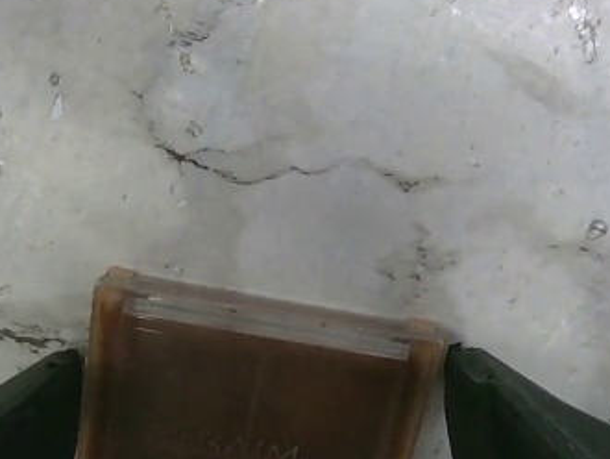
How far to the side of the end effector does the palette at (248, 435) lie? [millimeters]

left: 5 mm

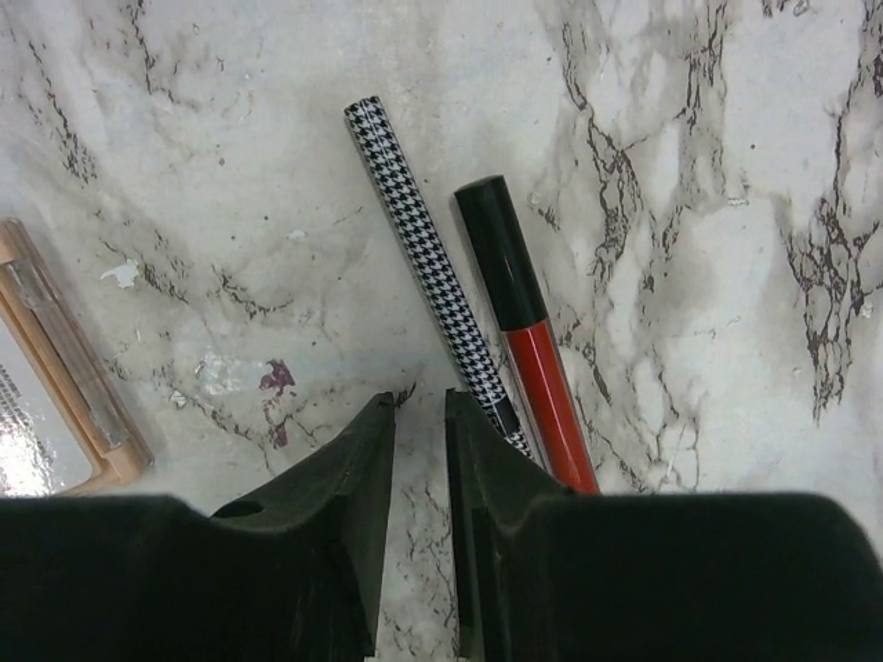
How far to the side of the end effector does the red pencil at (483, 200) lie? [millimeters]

right: 15 mm

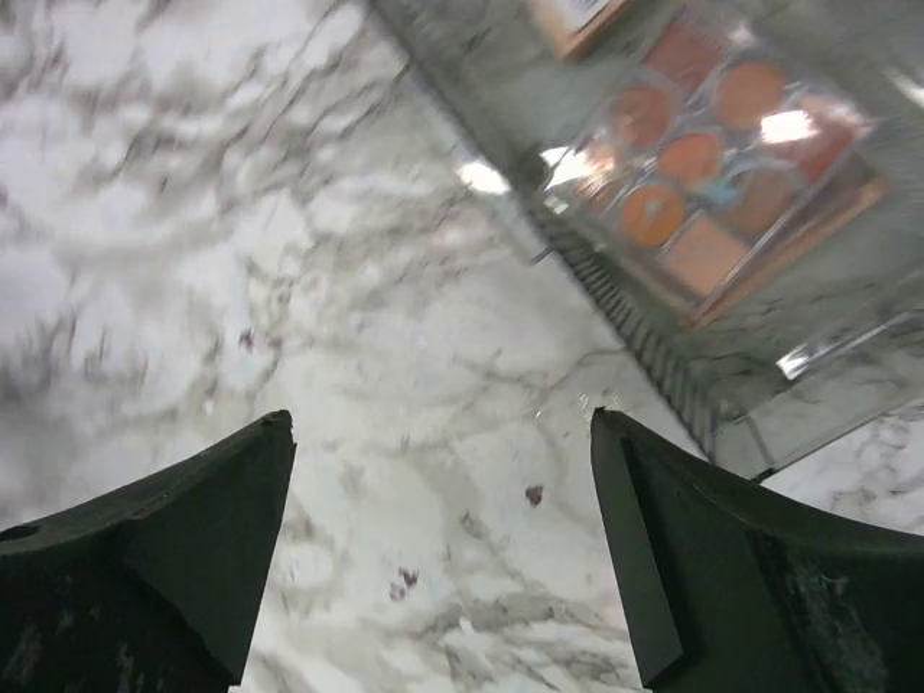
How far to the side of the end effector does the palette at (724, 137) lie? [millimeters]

right: 82 mm

